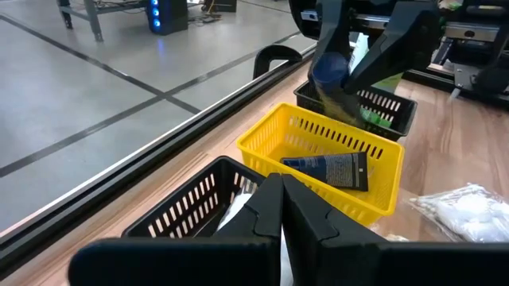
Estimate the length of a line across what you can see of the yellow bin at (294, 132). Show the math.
True size: about 15.5 cm
Opposite edges: (258, 123), (397, 192)
Size in pixels = sqrt((397 - 258)^2 + (192 - 123)^2) = 155 px
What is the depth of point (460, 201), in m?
0.272
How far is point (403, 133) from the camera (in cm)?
31.7
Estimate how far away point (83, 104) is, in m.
1.861
